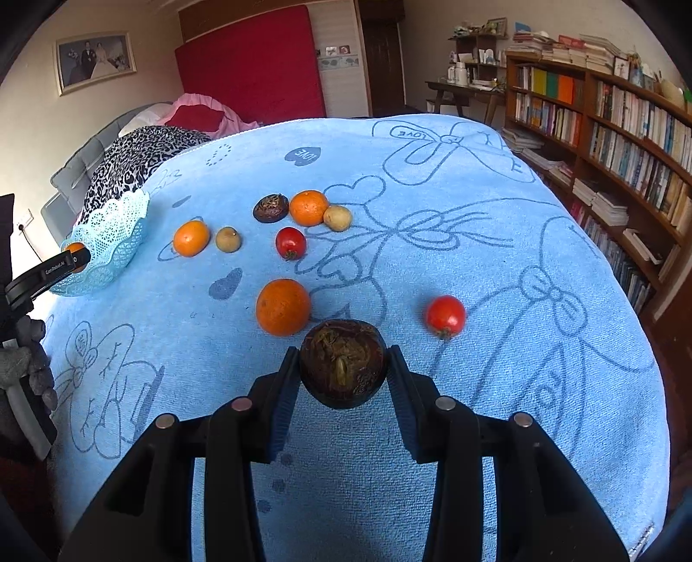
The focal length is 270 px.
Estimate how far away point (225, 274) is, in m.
0.234
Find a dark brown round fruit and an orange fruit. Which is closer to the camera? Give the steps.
Dark brown round fruit: pixel (342, 354), depth ~ 10.2 cm
Orange fruit: pixel (282, 311), depth ~ 16.3 cm
Compare the depths: 10.2 < 16.3
Answer: dark brown round fruit
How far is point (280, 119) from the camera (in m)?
2.856
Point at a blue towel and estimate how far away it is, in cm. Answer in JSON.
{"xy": [453, 215], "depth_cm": 25.1}
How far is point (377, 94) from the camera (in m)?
3.831
